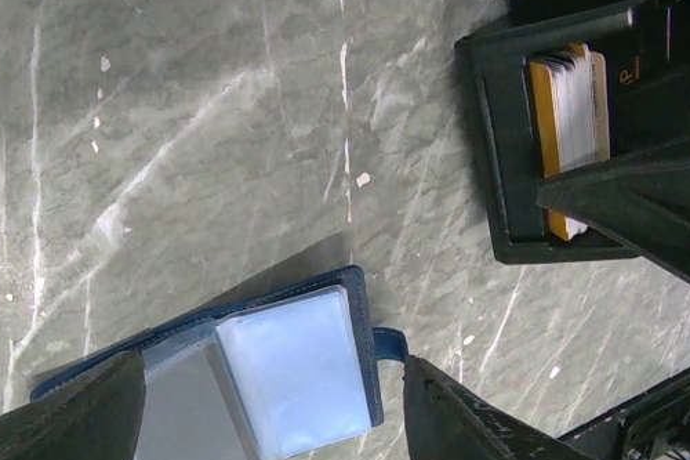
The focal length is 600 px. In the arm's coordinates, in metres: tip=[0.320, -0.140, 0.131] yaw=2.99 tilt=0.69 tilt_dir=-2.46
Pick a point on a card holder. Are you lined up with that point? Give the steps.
Card holder: at (260, 365)
Where the gripper would land if lowered straight down: (142, 237)
Offset right in the picture ≈ 0.047 m
Offset up in the picture ≈ -0.066 m
Picture right, in the arm's axes = (cos(yaw), sin(yaw)) = (cos(2.99), sin(2.99)) = (-0.989, 0.151)
Picture up, in the arm's axes = (-sin(yaw), cos(yaw)) = (-0.151, -0.989)
Move = offset right * picture right + offset up * picture up = 0.047 * (-0.989, 0.151) + (-0.066) * (-0.151, -0.989) = (-0.037, 0.072) m
Target = tip + move = (0.320, -0.140) + (-0.037, 0.072) = (0.283, -0.068) m
Length of the move = sqrt((-0.037)^2 + 0.072^2) = 0.081 m
Lined up (within 0.02 m)? 0.081 >= 0.02, so no
